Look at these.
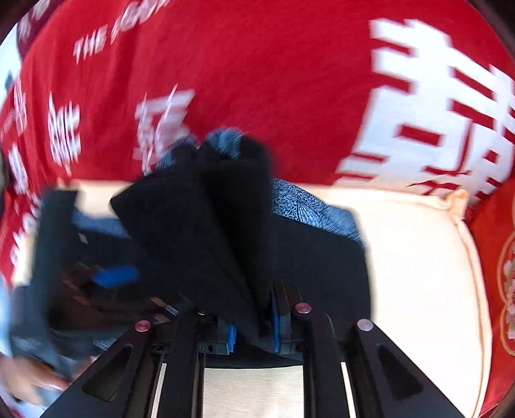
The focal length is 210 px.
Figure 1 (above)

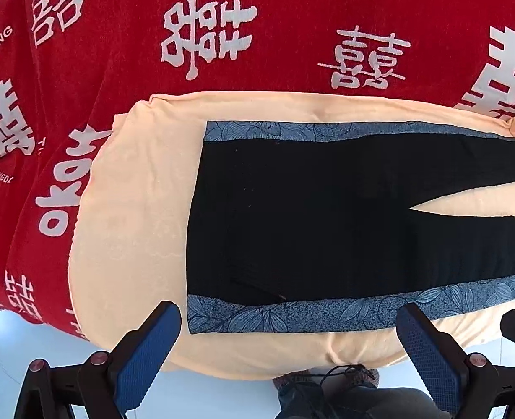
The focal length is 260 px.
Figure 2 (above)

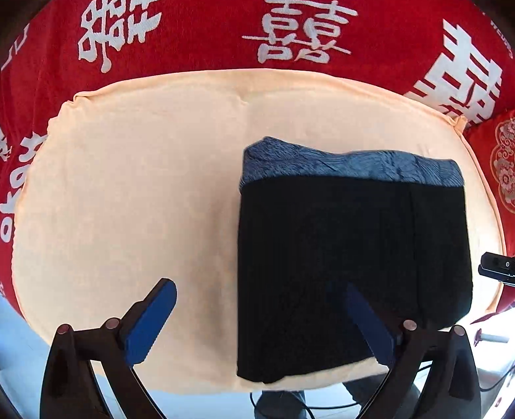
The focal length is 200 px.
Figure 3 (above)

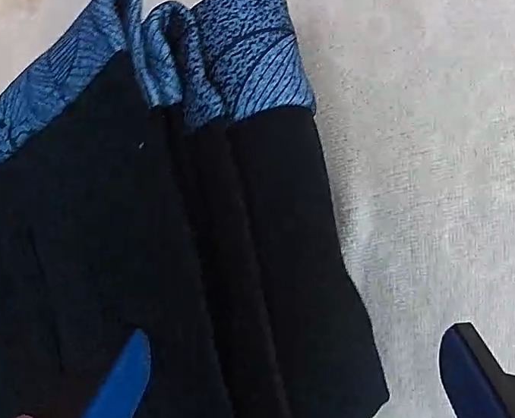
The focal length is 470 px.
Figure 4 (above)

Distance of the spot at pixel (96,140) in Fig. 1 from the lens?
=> I'd say 309 millimetres.
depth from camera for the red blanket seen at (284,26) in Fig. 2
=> About 380 millimetres from the camera.
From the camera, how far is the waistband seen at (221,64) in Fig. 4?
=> 161 millimetres, roughly.
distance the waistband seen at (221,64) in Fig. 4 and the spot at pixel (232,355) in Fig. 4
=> 100 millimetres or so.
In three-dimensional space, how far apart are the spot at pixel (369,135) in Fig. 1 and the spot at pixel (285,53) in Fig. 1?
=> Somewhere around 147 millimetres.
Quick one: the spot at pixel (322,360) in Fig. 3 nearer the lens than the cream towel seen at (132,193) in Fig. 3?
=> Yes.
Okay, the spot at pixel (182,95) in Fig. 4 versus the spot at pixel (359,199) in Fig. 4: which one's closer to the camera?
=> The spot at pixel (182,95) in Fig. 4, by the look of it.
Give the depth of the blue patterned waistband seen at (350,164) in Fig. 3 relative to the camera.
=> Roughly 157 millimetres.
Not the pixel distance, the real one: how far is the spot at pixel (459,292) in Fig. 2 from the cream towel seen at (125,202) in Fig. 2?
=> 575 millimetres or so.
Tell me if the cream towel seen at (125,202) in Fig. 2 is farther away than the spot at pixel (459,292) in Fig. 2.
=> Yes.
